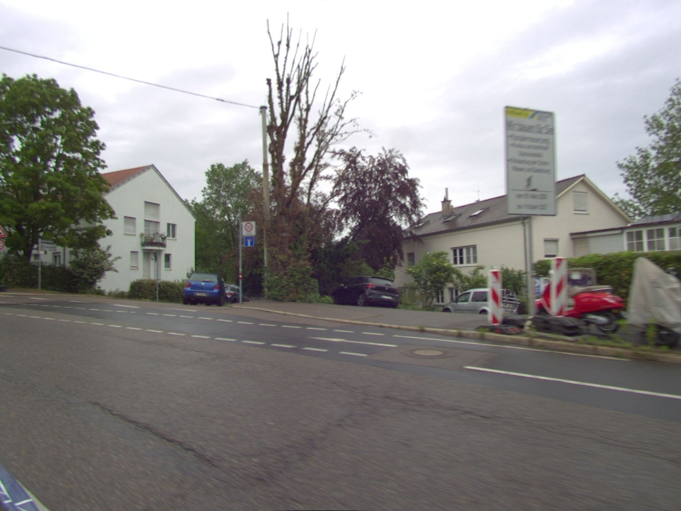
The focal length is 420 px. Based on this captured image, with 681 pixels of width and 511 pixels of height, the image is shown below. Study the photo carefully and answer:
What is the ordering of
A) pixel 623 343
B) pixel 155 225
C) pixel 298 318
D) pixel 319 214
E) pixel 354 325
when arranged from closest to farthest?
pixel 623 343
pixel 354 325
pixel 298 318
pixel 319 214
pixel 155 225

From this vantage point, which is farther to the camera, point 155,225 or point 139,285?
point 155,225

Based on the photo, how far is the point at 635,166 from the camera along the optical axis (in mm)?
28724

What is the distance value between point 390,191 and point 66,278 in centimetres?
2224

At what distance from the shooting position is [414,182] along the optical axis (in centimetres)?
3413

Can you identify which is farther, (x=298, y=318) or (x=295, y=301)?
(x=295, y=301)

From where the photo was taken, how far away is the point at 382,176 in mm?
30437

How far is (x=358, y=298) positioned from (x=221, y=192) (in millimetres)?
34027

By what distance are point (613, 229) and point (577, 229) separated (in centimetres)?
336

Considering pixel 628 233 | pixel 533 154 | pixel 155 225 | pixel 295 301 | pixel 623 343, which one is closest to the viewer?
pixel 623 343

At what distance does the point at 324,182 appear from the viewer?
19.3 meters

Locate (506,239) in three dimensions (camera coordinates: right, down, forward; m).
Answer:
(9.91, -0.92, 25.71)

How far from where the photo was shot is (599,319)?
7.71 m

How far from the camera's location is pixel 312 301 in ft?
57.3

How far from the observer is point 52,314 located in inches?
499

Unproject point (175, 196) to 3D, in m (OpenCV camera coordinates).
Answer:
(-15.05, -5.24, 38.09)

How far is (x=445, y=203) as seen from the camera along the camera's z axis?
3469 centimetres

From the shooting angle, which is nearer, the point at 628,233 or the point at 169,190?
the point at 628,233

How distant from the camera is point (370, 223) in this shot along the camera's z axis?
31.6 metres

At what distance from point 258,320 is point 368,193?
21.8 m

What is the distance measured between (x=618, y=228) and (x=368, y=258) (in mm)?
15921

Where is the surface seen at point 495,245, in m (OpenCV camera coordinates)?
(9.50, -0.59, 26.49)

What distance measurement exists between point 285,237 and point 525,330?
12047 millimetres
